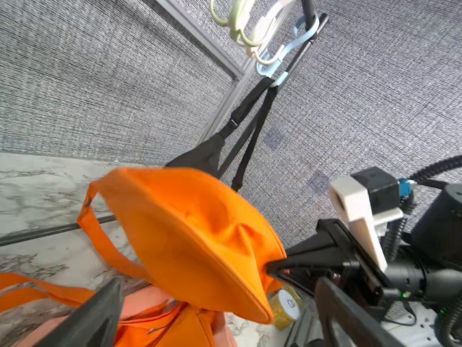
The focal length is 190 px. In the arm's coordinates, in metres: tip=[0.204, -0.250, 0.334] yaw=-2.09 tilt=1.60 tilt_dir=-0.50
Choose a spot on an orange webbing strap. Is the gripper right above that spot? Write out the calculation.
Orange webbing strap: at (114, 257)
Going straight down, the gripper lands: below the image
Offset right in the image ≈ -0.048 m
Offset up in the image ≈ 0.232 m
Image right, in the arm's axes = (cos(yaw), sin(yaw)) = (cos(-2.09), sin(-2.09)) = (-0.496, -0.868)
Image up, in the arm's axes = (-sin(yaw), cos(yaw)) = (0.868, -0.496)
Move = offset right × image right + offset up × image up = -0.048 × (-0.496, -0.868) + 0.232 × (0.868, -0.496) = (0.225, -0.073) m
New position = tip + move = (0.204, -0.250) + (0.225, -0.073) = (0.429, -0.323) m
Length of the move = √(0.225² + (-0.073)²) = 0.237 m
Lined up (within 0.02 m)? 0.237 ≥ 0.02, so no
